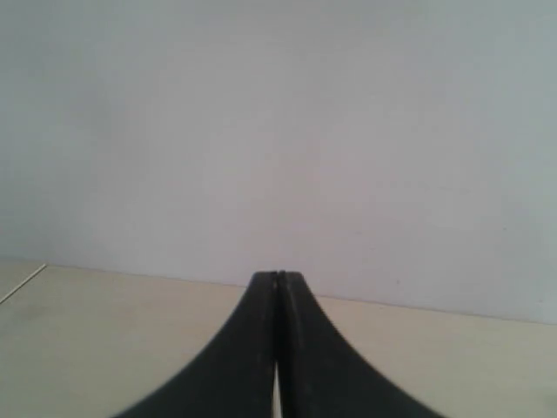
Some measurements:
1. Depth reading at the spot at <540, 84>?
around 0.573 metres
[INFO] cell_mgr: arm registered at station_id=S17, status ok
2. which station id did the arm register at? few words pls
station S17
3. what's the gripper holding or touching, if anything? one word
nothing
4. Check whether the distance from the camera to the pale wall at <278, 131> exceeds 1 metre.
no
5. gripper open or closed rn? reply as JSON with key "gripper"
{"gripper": "closed"}
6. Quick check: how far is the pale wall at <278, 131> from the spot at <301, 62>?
around 0.100 metres
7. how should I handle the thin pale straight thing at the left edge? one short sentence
Move it into fuller view first, then approach slowly and grip it lightly.
